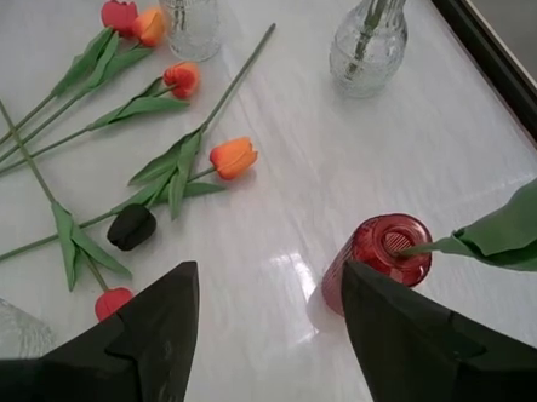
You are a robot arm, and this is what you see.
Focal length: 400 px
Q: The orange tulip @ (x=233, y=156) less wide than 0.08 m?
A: Yes.
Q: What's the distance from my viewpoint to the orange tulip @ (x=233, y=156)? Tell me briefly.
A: Close to 0.374 m.
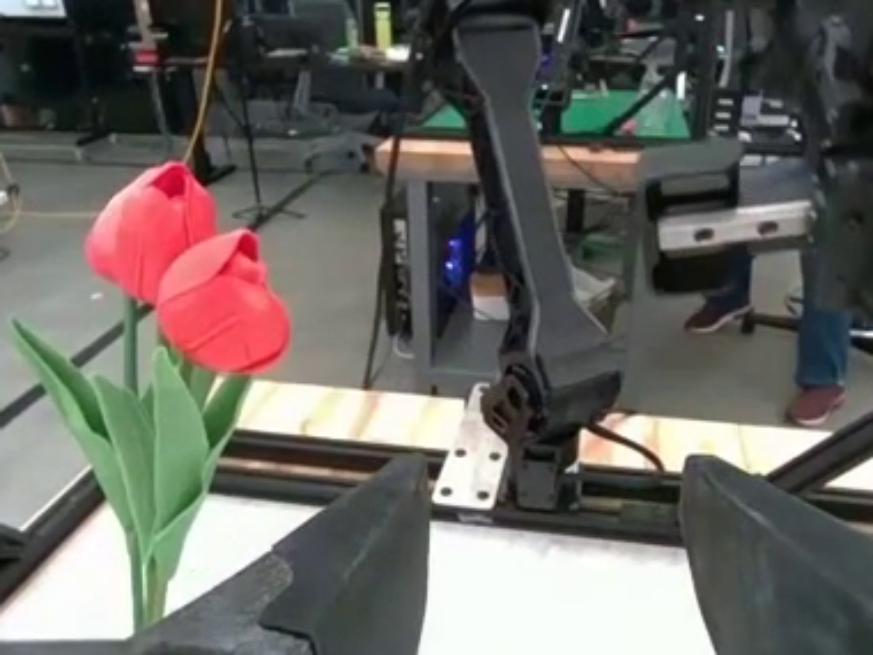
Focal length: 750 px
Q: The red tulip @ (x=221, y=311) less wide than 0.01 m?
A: No.
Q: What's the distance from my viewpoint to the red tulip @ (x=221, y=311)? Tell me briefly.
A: Close to 0.219 m.
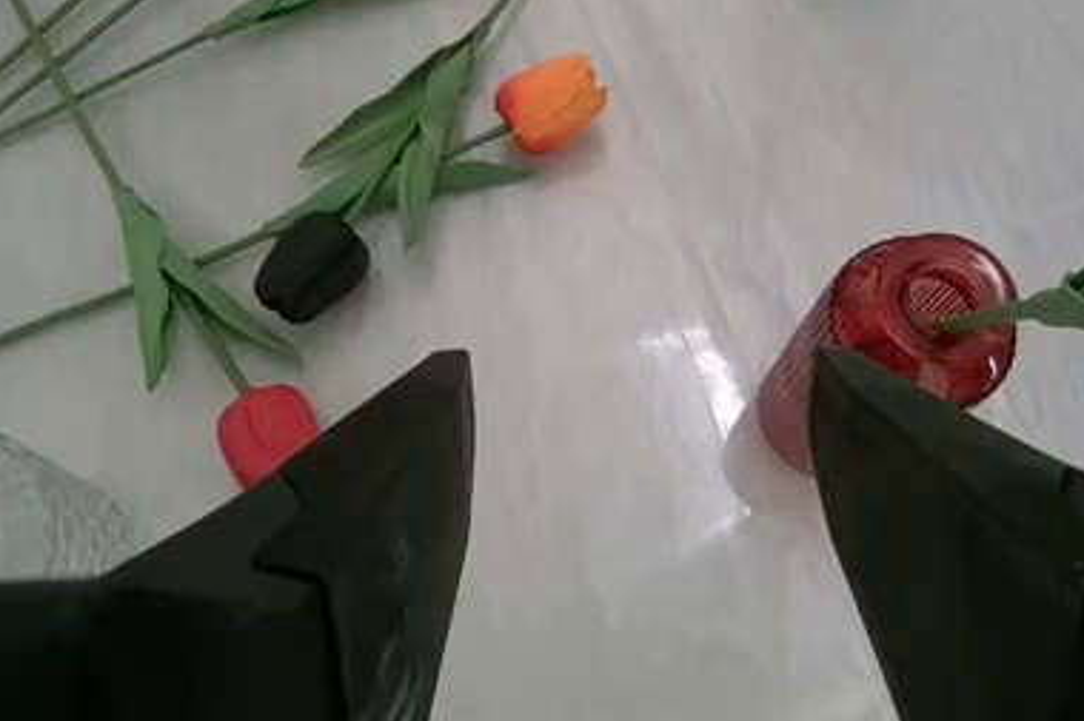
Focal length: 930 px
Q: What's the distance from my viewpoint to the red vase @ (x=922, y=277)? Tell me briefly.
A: Close to 0.242 m.
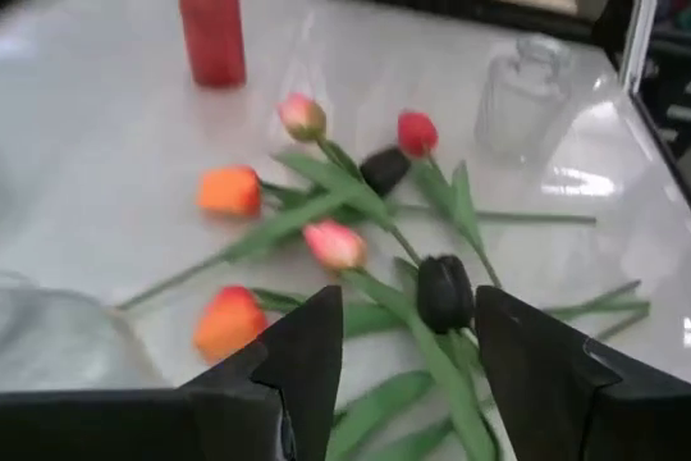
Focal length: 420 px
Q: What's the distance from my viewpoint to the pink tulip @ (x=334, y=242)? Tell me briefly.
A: Close to 0.268 m.
